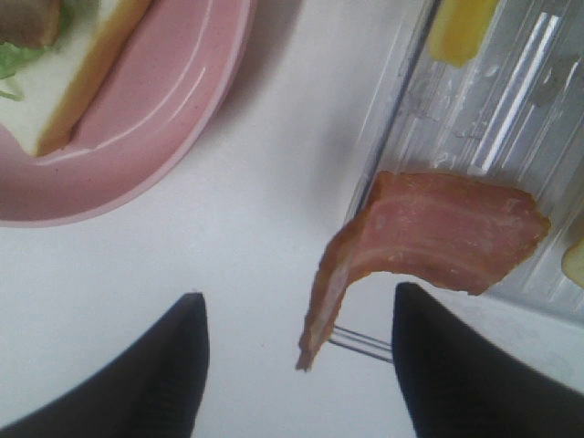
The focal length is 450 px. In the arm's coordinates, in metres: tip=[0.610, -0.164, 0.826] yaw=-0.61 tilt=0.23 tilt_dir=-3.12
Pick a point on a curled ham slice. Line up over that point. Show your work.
Curled ham slice: pixel (438, 238)
Where the gripper would land: (323, 190)
Error right in the image ≈ 0.047 m
Error up in the image ≈ -0.011 m
Image right, in the arm's axes = (cos(yaw), sin(yaw)) = (cos(-0.61), sin(-0.61)) = (0.820, -0.573)
Image up, in the arm's axes = (-sin(yaw), cos(yaw)) = (0.573, 0.820)
Move = error right × image right + error up × image up = 0.047 × (0.820, -0.573) + (-0.011) × (0.573, 0.820) = (0.032, -0.036) m
New position = tip + move = (0.610, -0.164) + (0.032, -0.036) = (0.642, -0.200) m
Length of the move = √(0.032² + (-0.036)²) = 0.048 m
Lined up before the move (within 0.02 m)? 0.048 ≥ 0.02, so no
